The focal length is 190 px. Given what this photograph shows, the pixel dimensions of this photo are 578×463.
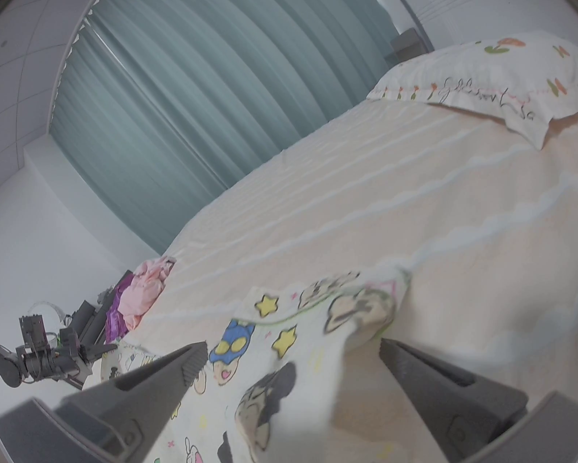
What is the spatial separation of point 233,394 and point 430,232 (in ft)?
0.612

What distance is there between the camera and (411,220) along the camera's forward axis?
14.0 centimetres

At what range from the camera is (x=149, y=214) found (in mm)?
1844

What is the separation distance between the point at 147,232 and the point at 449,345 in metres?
2.733

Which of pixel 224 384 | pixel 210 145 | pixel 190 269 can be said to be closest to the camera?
pixel 224 384

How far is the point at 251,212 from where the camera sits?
1.451 ft

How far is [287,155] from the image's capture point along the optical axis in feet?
2.578

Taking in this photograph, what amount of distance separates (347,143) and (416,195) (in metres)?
0.301

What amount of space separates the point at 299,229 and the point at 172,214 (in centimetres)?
200.1

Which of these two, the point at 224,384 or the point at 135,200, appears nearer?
the point at 224,384

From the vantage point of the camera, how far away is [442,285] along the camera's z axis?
8.8cm

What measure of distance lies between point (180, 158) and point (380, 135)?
1605mm

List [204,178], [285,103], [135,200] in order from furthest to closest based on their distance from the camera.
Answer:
1. [135,200]
2. [204,178]
3. [285,103]

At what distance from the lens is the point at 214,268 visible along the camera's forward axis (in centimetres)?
33.0

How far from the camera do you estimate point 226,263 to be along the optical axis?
0.306 m

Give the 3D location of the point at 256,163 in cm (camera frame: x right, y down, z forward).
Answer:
(-24.3, -51.7, 138.7)

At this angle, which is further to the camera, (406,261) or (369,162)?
(369,162)

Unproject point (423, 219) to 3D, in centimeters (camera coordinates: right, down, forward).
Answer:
(10.8, -1.2, 13.2)

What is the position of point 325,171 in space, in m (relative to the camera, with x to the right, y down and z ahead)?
(0.068, -0.112, 0.345)

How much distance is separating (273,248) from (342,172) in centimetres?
16.8

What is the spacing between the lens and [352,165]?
0.965ft

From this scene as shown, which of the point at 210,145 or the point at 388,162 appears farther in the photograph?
the point at 210,145

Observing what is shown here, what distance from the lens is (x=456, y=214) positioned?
0.373 feet
